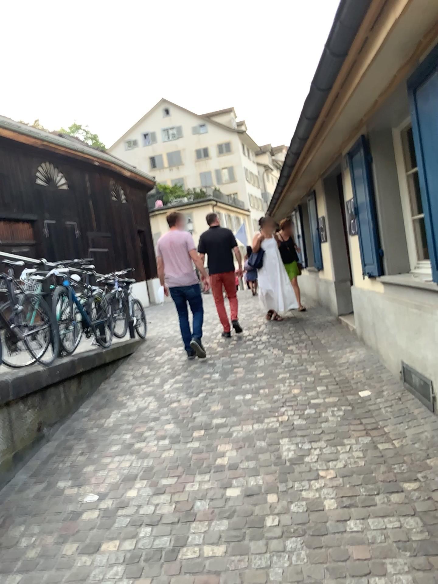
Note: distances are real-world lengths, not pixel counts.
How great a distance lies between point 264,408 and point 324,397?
1.69 ft

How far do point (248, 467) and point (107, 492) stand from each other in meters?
0.90

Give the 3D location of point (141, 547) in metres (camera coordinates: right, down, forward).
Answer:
(-0.39, 1.28, 2.43)

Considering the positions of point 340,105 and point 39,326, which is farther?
point 39,326

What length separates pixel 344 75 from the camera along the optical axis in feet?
10.7

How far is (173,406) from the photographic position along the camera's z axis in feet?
14.6

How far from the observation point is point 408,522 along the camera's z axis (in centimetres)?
234

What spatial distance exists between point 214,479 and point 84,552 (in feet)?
2.84

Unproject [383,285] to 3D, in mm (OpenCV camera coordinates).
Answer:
(1376, -43, 4105)

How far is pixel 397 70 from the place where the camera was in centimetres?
300

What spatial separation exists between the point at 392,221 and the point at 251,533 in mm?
2844

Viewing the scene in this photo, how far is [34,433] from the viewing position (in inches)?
155

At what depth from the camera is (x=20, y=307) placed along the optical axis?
393 cm

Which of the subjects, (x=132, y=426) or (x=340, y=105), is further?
(x=132, y=426)

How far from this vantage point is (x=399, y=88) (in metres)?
3.41

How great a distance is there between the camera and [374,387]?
411 cm

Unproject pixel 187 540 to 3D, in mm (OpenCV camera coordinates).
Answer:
(-164, 1255, 2443)

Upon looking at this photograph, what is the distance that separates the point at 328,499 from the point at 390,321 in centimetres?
185

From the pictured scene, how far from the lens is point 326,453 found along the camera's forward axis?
313 centimetres

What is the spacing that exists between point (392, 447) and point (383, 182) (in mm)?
2272
